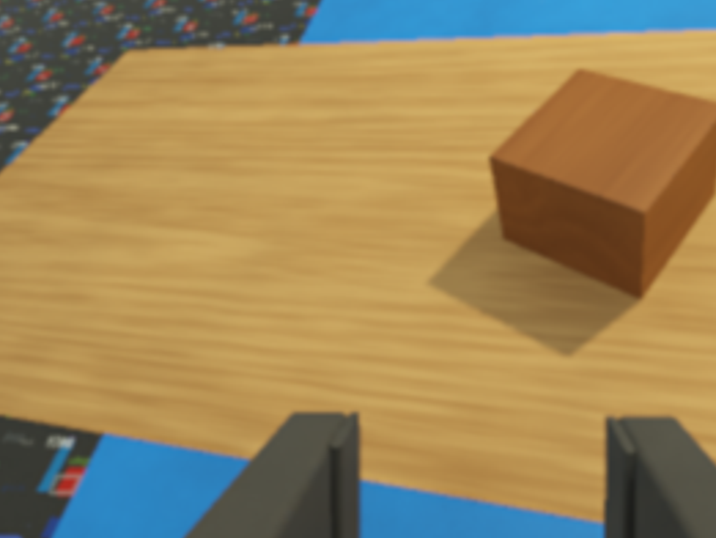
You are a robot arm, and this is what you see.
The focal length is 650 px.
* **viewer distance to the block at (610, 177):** 19.1 cm
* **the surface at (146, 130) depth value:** 37.1 cm
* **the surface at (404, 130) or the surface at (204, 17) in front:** The surface at (404, 130)
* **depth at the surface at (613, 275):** 20.9 cm
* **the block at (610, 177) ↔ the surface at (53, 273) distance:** 24.0 cm
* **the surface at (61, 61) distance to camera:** 249.7 cm
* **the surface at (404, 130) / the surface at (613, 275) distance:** 13.6 cm
